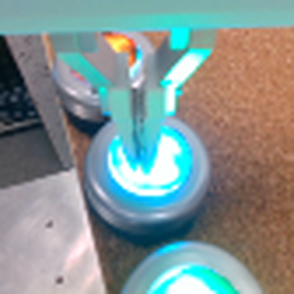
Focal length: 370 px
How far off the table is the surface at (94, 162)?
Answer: roughly 0.042 metres
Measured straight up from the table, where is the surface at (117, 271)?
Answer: roughly 0.000 metres
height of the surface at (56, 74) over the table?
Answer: roughly 0.035 metres
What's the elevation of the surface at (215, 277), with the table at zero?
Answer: roughly 0.040 metres
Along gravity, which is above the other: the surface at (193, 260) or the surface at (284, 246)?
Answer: the surface at (193, 260)
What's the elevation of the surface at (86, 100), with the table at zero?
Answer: roughly 0.033 metres
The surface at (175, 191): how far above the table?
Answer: roughly 0.041 metres
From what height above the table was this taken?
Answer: roughly 0.207 metres
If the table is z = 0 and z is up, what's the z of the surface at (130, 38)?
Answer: roughly 0.039 metres
